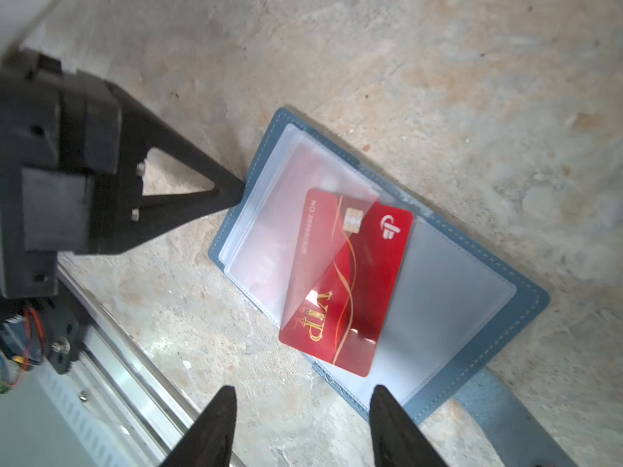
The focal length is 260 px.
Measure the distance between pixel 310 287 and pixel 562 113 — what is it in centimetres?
13.2

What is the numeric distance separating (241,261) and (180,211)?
0.155 feet

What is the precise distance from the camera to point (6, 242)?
0.074m

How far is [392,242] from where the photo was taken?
0.430 feet

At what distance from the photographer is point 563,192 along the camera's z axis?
0.391ft

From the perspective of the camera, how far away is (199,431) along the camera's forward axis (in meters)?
0.064

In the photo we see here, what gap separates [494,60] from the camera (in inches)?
5.03

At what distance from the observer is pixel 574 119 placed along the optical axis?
0.388 ft

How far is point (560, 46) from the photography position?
120 mm

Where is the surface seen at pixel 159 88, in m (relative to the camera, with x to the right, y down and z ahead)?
(-0.115, -0.101, 0.198)

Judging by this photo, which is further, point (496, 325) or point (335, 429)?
point (335, 429)

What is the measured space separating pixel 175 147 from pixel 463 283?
0.147 m

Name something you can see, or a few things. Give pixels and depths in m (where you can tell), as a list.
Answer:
- clear sleeve (269, 226)
- card holder (530, 297): 0.117 m
- credit card (345, 283): 0.139 m

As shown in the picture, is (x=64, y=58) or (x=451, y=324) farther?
(x=64, y=58)

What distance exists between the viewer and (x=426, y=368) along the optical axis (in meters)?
0.130

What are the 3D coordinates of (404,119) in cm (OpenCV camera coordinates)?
(4.7, -5.4, 14.0)

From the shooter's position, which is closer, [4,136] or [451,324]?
[4,136]

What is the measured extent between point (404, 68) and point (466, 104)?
0.113ft
